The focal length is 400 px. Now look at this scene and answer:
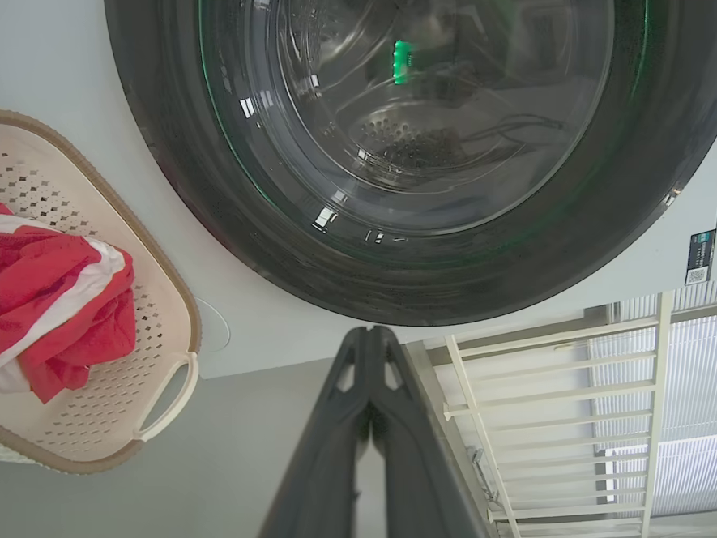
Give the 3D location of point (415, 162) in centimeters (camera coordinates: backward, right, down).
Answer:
(-41.1, 6.1, -10.8)

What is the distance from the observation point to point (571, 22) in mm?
315

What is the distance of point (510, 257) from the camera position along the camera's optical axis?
0.382 metres

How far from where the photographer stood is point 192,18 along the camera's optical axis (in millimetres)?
321

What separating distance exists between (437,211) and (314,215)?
12.8 centimetres

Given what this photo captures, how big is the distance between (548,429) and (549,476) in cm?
39.0

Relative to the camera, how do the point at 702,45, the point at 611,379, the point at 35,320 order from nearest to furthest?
1. the point at 702,45
2. the point at 35,320
3. the point at 611,379

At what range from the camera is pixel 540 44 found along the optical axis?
333mm

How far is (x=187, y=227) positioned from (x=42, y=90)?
18.1cm

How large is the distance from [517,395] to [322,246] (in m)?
1.665

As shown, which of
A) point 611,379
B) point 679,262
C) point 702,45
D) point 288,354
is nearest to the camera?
point 702,45

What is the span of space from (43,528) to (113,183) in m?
0.370

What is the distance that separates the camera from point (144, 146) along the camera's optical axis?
416 mm

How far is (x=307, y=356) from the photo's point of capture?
553 millimetres

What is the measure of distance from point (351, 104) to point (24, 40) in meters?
0.304

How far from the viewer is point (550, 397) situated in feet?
5.556

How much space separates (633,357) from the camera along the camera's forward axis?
4.883ft

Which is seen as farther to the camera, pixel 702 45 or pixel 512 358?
pixel 512 358

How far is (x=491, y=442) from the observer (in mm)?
1923

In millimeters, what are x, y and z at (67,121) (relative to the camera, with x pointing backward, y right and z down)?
(-414, -289, -147)

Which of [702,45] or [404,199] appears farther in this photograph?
[404,199]

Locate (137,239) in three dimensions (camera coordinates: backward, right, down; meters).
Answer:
(-0.451, -0.241, -0.032)

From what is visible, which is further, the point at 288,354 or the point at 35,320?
the point at 288,354
